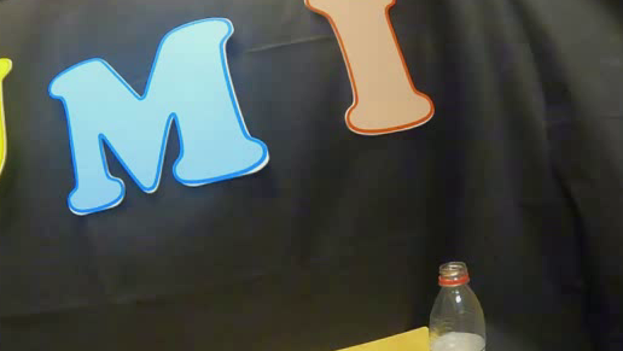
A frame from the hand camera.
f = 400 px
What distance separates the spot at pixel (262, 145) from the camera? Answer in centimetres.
57.3 cm
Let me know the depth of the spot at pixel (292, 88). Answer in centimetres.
58.3 cm
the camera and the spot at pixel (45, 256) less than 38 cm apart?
no
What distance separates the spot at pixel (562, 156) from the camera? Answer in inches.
21.3 in
